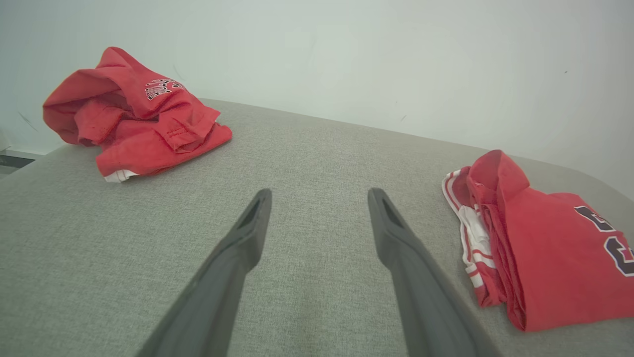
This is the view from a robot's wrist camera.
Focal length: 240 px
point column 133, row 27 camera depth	52.6 cm
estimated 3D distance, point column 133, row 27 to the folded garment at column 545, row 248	83.1 cm
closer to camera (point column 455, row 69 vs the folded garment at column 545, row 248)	the folded garment at column 545, row 248
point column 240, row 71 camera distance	58.0 cm
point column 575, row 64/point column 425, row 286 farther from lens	point column 575, row 64
